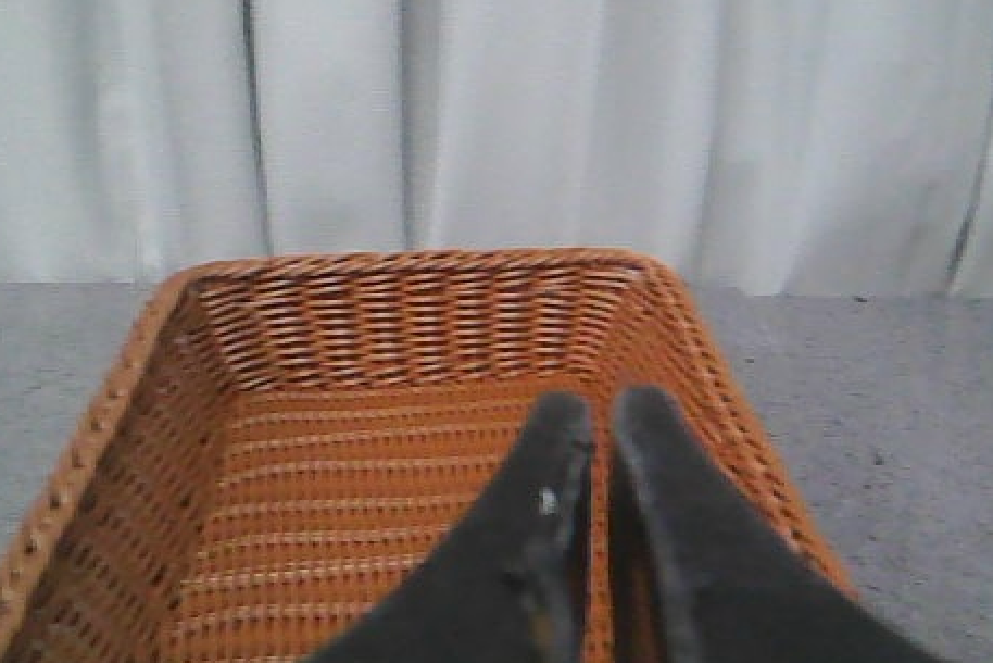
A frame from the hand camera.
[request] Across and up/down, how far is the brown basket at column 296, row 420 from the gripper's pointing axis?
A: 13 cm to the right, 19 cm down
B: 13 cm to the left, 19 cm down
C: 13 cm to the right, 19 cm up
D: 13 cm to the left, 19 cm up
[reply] B
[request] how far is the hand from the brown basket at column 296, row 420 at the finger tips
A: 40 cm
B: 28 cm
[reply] A
